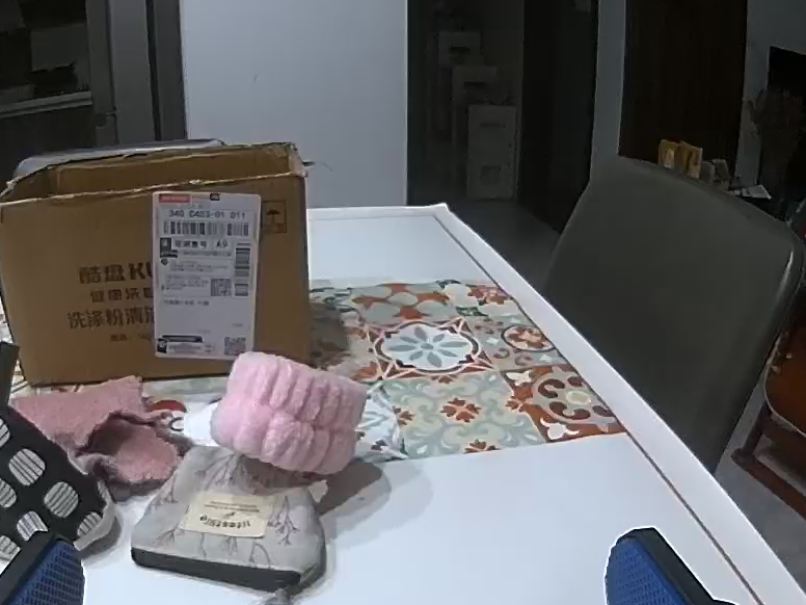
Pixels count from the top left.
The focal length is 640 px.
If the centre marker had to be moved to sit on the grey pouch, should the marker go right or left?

Left.

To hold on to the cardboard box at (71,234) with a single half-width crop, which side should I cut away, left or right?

Right.

